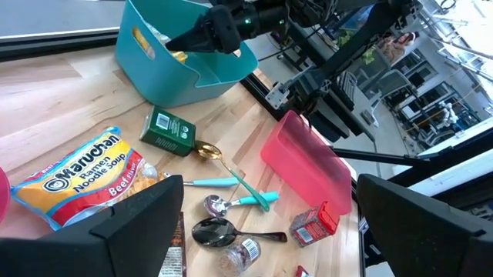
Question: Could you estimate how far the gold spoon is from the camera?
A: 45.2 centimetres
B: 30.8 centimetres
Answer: A

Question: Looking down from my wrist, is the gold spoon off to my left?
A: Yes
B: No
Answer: A

